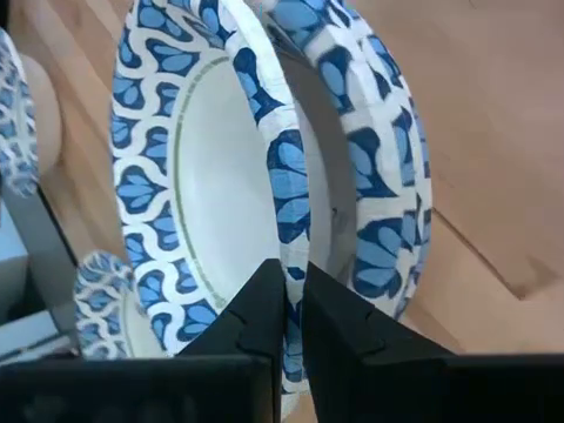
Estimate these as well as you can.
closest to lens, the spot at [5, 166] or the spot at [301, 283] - the spot at [301, 283]
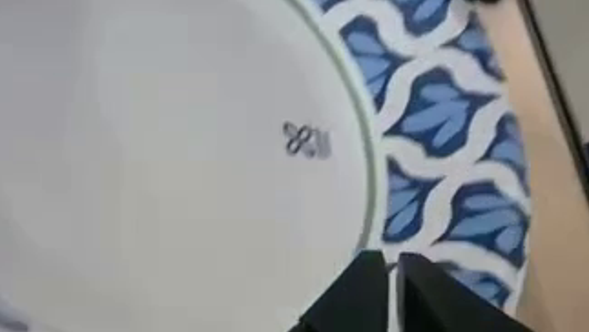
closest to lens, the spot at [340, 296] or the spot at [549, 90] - the spot at [340, 296]
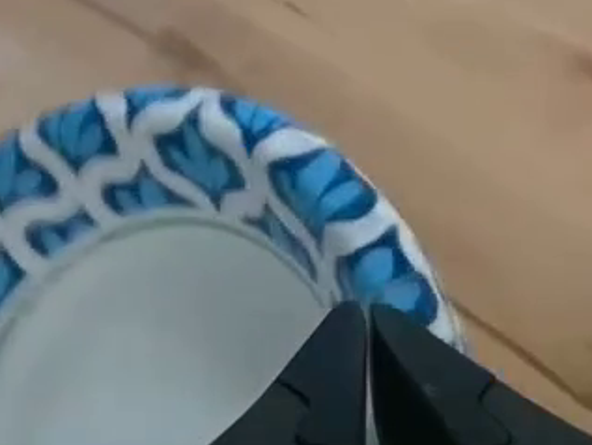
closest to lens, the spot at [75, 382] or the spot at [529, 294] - the spot at [529, 294]
